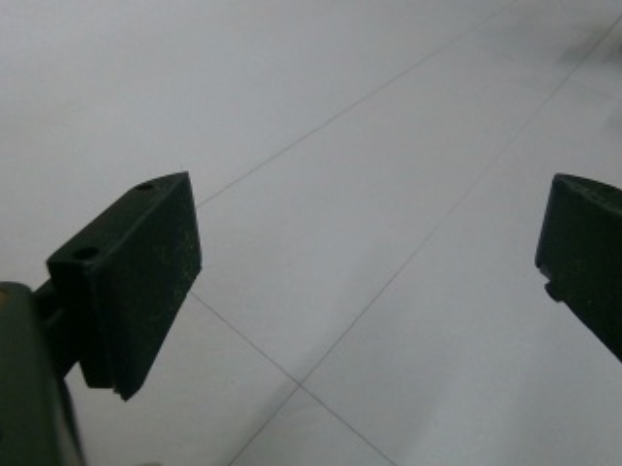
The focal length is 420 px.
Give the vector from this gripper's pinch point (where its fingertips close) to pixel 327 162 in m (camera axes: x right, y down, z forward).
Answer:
(-0.003, -0.033, 0.120)

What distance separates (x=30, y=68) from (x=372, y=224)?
0.238m

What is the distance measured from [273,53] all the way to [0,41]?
7.03 inches

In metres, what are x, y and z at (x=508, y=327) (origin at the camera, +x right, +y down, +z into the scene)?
(0.079, 0.038, 0.163)

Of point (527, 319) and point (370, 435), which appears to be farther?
point (527, 319)

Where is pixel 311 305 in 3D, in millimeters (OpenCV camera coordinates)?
(1, 29, 166)

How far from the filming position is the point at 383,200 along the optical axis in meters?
0.209

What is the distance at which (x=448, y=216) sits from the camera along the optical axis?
20.4 cm

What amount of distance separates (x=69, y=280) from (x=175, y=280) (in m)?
0.026

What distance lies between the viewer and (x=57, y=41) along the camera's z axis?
29.9cm

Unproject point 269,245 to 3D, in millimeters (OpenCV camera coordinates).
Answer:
(-18, 5, 186)

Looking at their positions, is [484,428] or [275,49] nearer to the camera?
[484,428]

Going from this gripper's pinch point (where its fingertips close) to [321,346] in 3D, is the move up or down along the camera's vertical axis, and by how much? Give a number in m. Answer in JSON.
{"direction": "down", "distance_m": 0.046}

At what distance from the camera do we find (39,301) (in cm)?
6.9

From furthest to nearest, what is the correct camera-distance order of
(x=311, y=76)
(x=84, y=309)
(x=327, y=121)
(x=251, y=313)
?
(x=311, y=76), (x=327, y=121), (x=251, y=313), (x=84, y=309)

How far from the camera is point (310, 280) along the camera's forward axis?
174 millimetres

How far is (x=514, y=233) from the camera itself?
0.198 meters

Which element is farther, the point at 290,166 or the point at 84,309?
the point at 290,166

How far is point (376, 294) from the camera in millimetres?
171

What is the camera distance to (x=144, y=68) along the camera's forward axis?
281 millimetres

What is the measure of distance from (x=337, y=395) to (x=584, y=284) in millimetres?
89

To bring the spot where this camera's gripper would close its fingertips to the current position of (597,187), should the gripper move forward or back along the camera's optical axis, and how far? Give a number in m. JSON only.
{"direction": "back", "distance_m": 0.023}

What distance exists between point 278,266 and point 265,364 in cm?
4.3

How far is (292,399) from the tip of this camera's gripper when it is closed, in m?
0.072

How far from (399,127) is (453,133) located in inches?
1.33

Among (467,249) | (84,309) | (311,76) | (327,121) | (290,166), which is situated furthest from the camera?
(311,76)

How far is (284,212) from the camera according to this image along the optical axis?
0.655 feet
